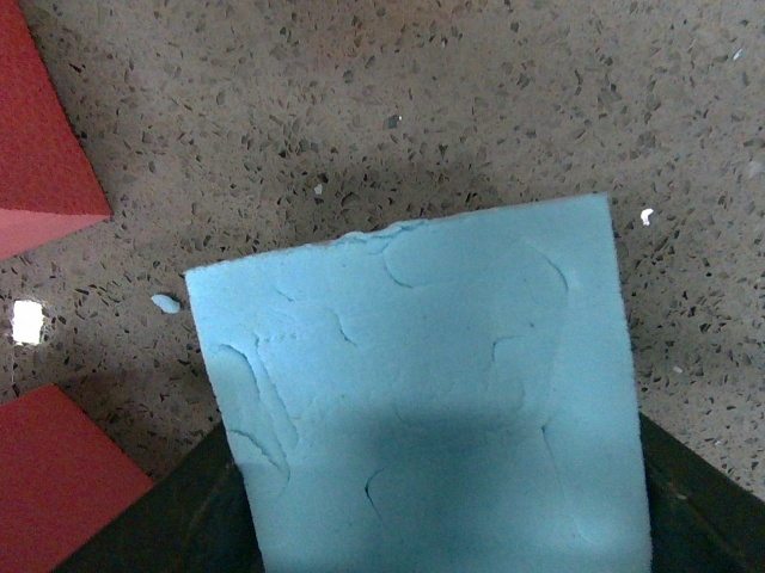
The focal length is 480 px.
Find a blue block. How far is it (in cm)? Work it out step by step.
Location: (423, 384)
Edges: (230, 441), (632, 381)
Size in pixels = √((632 − 230)² + (441 − 381)²) = 406 px
Real size ≈ 5.6 cm
Depth = focal length × real size / size in pixels = 480 × 5.6 / 406 = 6.6 cm
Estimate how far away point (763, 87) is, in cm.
12.2
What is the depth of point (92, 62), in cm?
11.6
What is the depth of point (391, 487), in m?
0.066
